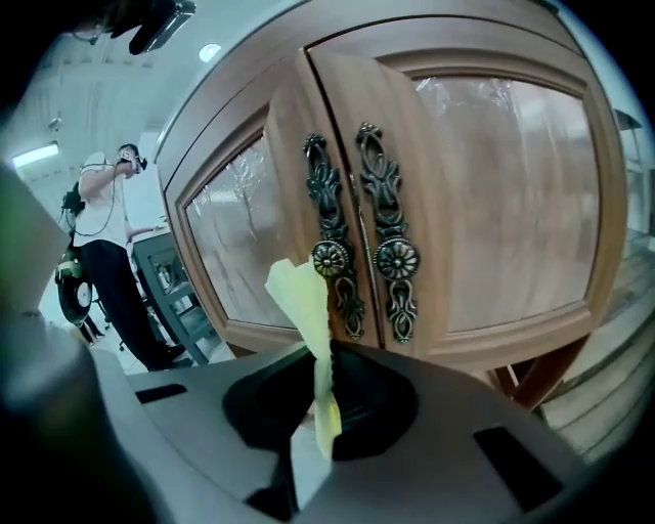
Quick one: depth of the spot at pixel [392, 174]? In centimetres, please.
7.1 centimetres, roughly.
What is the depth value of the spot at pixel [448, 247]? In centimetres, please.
The camera is 7.7 centimetres from the spot at pixel [448, 247].
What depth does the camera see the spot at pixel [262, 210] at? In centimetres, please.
11.5 centimetres.
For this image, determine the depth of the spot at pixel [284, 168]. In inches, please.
3.7 inches or so.
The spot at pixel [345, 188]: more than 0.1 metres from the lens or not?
No.
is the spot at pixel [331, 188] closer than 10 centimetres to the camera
Yes.
